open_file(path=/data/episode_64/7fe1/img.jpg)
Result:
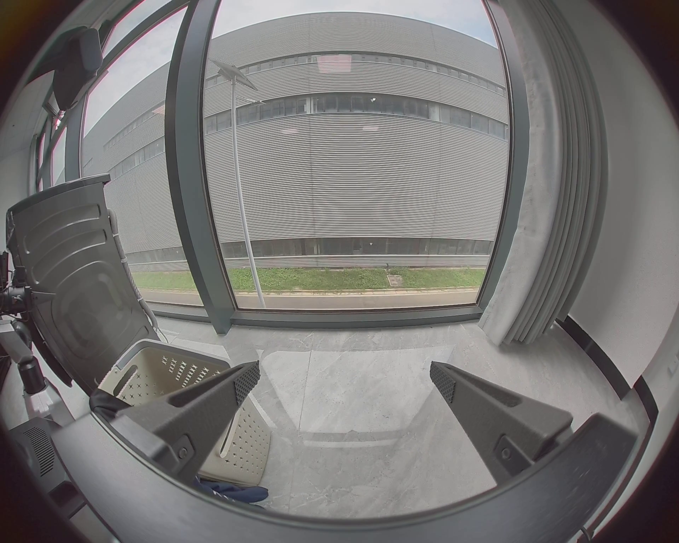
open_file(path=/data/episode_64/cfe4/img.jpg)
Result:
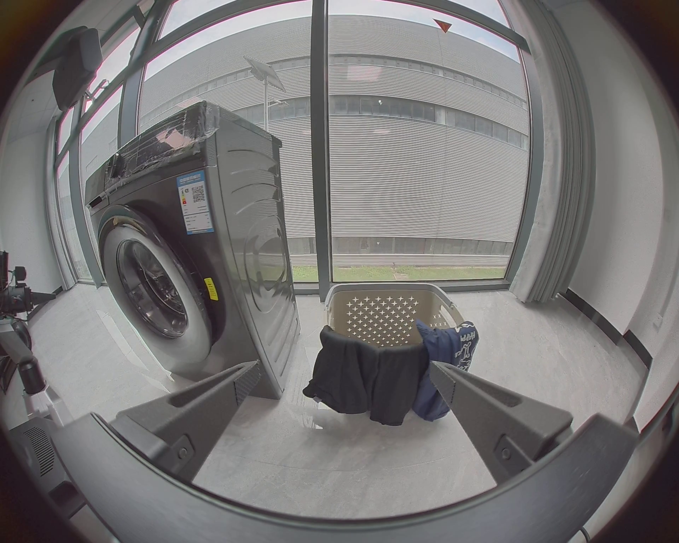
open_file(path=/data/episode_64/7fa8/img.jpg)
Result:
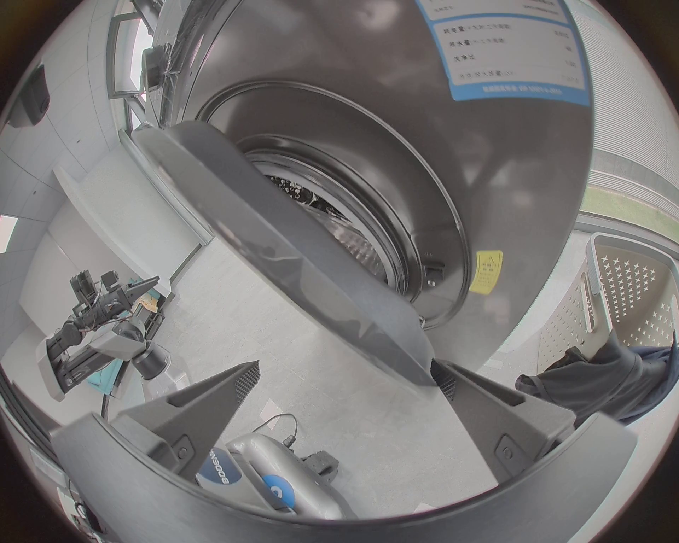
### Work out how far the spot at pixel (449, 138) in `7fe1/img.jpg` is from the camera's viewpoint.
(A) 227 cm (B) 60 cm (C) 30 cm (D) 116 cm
(B)

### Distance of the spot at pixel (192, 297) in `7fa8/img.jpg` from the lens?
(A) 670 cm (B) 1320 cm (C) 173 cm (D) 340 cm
(C)

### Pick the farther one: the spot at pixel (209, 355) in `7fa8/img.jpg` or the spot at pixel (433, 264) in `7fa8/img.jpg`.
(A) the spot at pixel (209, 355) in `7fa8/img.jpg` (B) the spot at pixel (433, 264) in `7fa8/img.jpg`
(A)

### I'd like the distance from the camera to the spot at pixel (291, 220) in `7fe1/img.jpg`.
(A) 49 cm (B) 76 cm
(B)

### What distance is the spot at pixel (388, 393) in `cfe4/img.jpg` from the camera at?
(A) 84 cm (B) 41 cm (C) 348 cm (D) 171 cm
(B)

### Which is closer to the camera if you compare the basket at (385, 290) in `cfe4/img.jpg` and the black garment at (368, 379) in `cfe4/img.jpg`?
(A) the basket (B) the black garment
(B)

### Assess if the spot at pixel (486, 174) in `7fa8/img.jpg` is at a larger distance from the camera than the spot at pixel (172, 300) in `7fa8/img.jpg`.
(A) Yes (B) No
(B)

